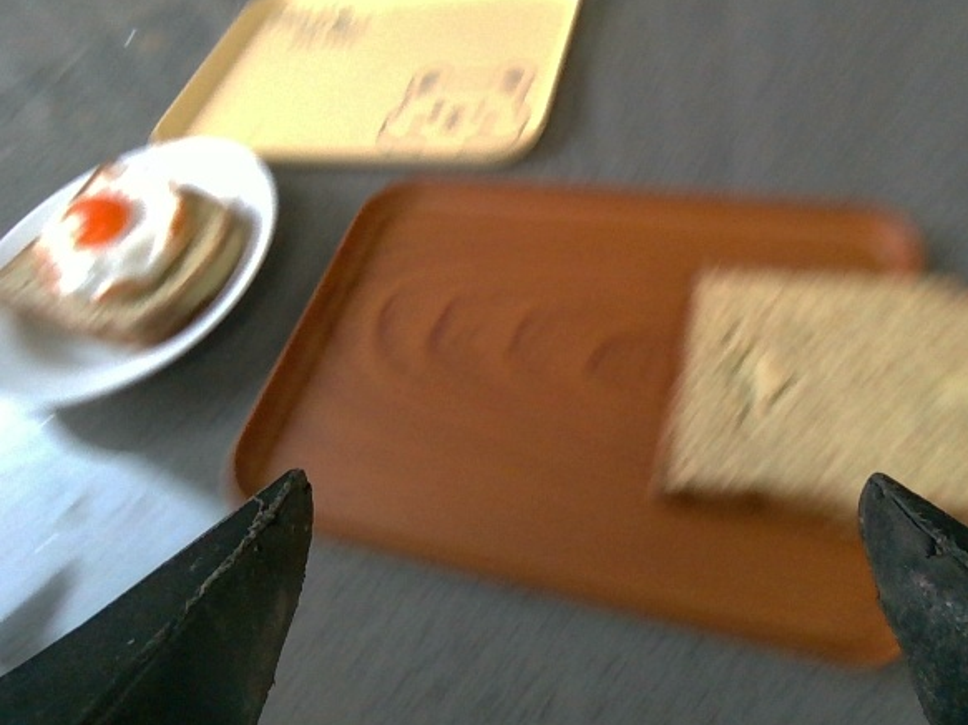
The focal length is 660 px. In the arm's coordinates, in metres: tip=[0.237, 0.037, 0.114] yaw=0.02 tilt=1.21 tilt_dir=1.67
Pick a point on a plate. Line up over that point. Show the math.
Plate: pixel (50, 367)
Spot straight below the gripper: (644, 709)
Error right in the image ≈ -0.319 m
Error up in the image ≈ 0.175 m
Image right, in the arm's axes = (cos(yaw), sin(yaw)) = (cos(0.02), sin(0.02)) = (1.000, 0.020)
Image up, in the arm's axes = (-sin(yaw), cos(yaw)) = (-0.020, 1.000)
Move = error right × image right + error up × image up = -0.319 × (1.000, 0.020) + 0.175 × (-0.020, 1.000) = (-0.323, 0.169) m
New position = tip + move = (0.237, 0.037) + (-0.323, 0.169) = (-0.086, 0.206) m
Length of the move = √((-0.323)² + 0.169²) = 0.365 m
Lined up before the move (within 0.02 m)? 0.365 ≥ 0.02, so no
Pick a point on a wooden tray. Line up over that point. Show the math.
Wooden tray: pixel (467, 392)
Spot straight below the gripper: (644, 709)
Error right in the image ≈ -0.073 m
Error up in the image ≈ 0.140 m
Image right, in the arm's axes = (cos(yaw), sin(yaw)) = (cos(0.02), sin(0.02)) = (1.000, 0.020)
Image up, in the arm's axes = (-sin(yaw), cos(yaw)) = (-0.020, 1.000)
Move = error right × image right + error up × image up = -0.073 × (1.000, 0.020) + 0.140 × (-0.020, 1.000) = (-0.076, 0.139) m
New position = tip + move = (0.237, 0.037) + (-0.076, 0.139) = (0.161, 0.176) m
Length of the move = √((-0.076)² + 0.139²) = 0.158 m
Lined up before the move (within 0.02 m)? 0.158 ≥ 0.02, so no
